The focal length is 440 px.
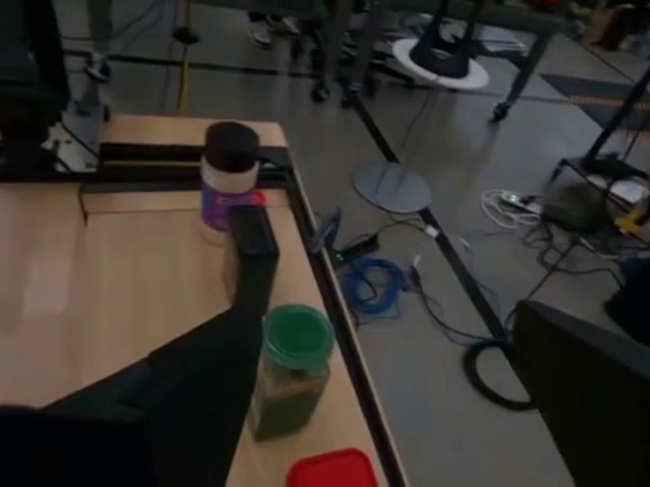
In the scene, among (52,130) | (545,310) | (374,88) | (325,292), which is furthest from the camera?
(374,88)

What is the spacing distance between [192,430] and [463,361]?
5.271ft

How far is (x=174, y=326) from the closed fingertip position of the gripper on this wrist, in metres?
0.300

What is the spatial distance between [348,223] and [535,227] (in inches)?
40.23

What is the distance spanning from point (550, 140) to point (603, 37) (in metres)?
2.786

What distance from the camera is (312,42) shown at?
299.9 cm

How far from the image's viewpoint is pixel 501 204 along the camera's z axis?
228.7cm

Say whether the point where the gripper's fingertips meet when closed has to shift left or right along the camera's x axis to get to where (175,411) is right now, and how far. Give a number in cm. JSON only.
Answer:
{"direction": "left", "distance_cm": 3.8}

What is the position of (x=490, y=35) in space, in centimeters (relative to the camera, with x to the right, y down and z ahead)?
(104.3, -130.4, 270.0)

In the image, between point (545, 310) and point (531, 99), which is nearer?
point (545, 310)

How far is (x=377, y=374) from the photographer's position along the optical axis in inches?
56.51

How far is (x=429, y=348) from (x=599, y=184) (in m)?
1.533

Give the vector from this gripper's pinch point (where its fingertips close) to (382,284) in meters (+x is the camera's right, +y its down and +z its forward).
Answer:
(0.208, 0.139, 1.579)

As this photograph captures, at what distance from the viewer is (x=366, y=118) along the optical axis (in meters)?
2.589

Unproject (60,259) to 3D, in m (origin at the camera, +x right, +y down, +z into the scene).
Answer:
(-0.328, 0.019, 0.562)

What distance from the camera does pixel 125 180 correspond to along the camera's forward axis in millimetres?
678

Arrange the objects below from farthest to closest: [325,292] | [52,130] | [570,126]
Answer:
[570,126]
[52,130]
[325,292]

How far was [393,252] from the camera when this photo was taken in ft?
6.087

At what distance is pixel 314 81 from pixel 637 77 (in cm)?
360.3

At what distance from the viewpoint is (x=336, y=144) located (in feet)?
7.647

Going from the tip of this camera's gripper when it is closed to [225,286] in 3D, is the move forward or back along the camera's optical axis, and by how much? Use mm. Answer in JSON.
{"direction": "forward", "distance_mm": 286}

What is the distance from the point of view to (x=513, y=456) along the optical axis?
4.383 feet

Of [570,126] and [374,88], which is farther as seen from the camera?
[570,126]

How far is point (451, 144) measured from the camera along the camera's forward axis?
8.598ft

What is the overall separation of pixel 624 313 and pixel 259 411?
2.042 metres

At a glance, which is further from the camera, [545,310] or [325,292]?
[325,292]

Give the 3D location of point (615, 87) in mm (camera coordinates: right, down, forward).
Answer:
(2740, -1476, 3983)
